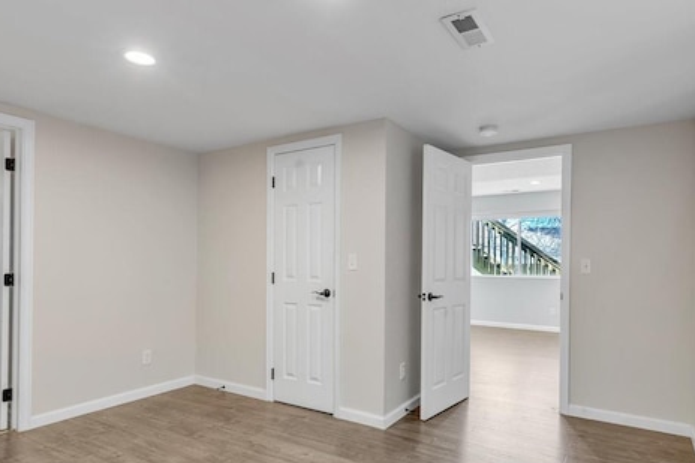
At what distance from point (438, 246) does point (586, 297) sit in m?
1.25

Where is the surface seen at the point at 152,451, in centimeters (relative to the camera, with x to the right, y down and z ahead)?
(-125, 141, 277)

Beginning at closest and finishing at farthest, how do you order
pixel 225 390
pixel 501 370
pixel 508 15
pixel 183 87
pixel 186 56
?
pixel 508 15 < pixel 186 56 < pixel 183 87 < pixel 225 390 < pixel 501 370

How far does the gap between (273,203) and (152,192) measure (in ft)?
3.76

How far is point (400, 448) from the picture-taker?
110 inches

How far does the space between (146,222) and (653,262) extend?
165 inches

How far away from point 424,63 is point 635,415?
298cm

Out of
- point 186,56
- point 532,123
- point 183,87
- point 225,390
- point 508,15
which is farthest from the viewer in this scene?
point 225,390

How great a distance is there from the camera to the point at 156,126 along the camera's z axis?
11.9 ft

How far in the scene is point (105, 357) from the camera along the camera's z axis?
3634 mm

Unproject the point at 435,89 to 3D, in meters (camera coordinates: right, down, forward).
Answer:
(0.54, -0.86, 2.73)

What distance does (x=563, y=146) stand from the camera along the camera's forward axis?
358cm

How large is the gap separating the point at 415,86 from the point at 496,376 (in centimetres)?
335

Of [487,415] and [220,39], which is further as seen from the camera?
[487,415]

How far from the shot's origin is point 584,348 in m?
3.39

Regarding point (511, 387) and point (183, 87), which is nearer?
point (183, 87)

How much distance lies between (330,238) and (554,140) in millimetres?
2026

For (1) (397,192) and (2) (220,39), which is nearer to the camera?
(2) (220,39)

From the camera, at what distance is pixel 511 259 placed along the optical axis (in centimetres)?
820

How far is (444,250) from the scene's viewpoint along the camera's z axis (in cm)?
361

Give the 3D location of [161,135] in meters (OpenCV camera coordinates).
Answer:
(-1.58, -0.81, 3.88)

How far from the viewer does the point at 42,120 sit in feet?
11.1

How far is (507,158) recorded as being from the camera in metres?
3.89
